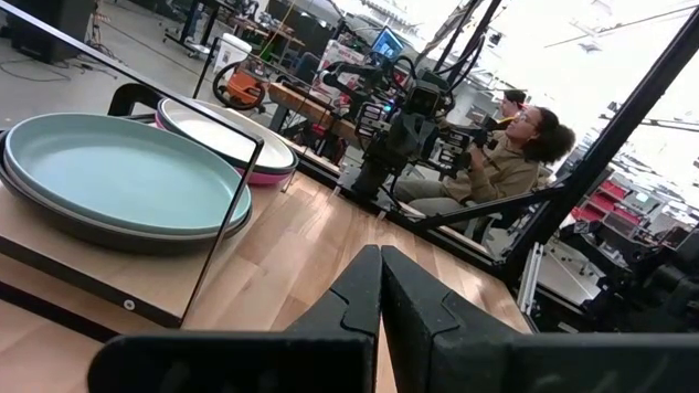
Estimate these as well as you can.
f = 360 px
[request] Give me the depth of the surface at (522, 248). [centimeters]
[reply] 75.8
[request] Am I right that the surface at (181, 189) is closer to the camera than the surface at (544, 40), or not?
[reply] Yes.
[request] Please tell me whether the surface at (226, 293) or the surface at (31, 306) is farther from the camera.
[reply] surface at (226, 293)
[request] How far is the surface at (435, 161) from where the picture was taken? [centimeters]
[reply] 63.4
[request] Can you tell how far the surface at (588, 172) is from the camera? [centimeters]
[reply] 70.2
